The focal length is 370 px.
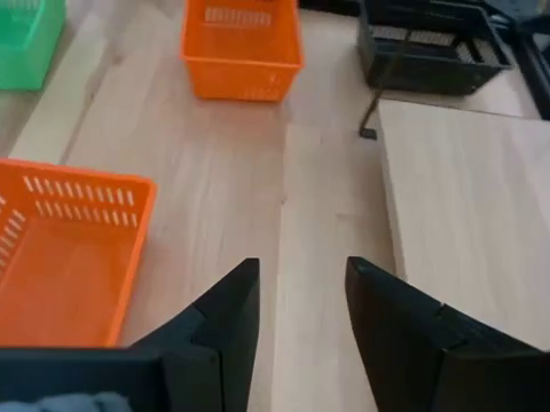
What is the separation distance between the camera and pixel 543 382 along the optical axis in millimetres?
40

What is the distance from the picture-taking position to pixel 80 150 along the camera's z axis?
0.318 m

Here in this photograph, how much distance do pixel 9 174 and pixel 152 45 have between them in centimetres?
22.9

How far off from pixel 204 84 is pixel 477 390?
343 millimetres

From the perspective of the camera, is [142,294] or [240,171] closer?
[142,294]

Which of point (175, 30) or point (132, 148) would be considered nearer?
point (132, 148)

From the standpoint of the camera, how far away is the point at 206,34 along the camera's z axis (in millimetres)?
424

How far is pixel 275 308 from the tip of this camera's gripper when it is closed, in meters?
0.174

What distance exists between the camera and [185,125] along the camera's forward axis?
13.82 inches

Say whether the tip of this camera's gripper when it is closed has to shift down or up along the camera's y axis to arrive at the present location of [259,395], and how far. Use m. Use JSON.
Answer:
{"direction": "down", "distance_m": 0.105}

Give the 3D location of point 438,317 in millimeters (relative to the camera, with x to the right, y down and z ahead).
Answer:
(30, 21, 69)

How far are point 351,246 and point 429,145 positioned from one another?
11.0 cm

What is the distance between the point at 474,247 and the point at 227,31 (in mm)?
349

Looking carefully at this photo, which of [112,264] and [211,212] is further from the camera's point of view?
[211,212]

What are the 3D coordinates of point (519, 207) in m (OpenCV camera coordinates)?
(0.194, 0.001, 0.299)

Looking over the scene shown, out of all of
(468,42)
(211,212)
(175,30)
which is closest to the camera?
(211,212)

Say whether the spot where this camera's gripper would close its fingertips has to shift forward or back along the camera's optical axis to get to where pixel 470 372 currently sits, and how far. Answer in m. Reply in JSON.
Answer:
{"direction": "back", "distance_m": 0.057}

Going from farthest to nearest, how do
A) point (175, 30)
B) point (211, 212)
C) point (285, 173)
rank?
point (175, 30) > point (285, 173) > point (211, 212)

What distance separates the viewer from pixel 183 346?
0.187ft

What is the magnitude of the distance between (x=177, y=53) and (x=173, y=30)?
42 mm

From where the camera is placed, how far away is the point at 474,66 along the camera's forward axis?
39.1cm

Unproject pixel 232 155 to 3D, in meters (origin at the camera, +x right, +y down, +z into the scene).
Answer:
(-0.040, -0.047, 0.341)

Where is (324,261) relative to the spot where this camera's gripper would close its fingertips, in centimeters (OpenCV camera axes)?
(3.2, 2.6, 19.0)

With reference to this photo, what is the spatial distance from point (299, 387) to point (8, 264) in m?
0.220

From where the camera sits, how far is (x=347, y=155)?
0.364 metres

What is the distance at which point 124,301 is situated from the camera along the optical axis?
20.5 centimetres

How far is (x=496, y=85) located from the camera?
462 mm
